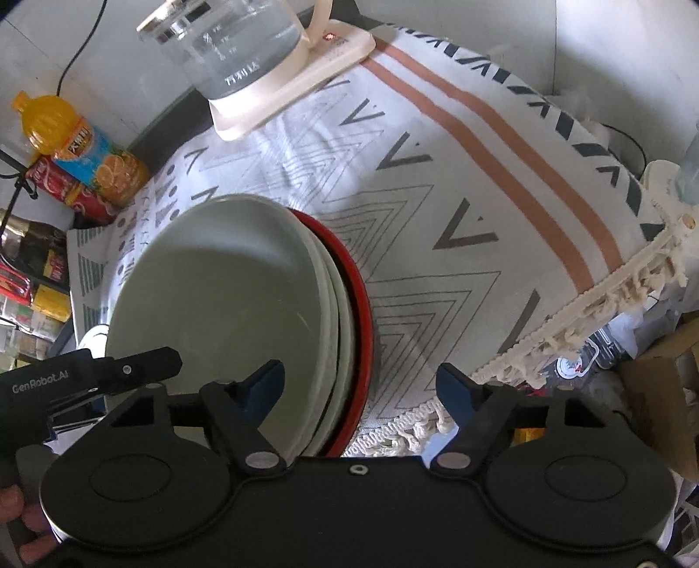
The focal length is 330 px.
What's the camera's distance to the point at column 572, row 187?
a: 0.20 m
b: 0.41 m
a
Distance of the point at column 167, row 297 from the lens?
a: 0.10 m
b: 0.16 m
b
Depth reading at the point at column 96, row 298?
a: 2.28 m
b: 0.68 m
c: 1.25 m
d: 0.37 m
d
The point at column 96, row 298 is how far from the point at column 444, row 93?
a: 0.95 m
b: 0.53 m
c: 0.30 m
b
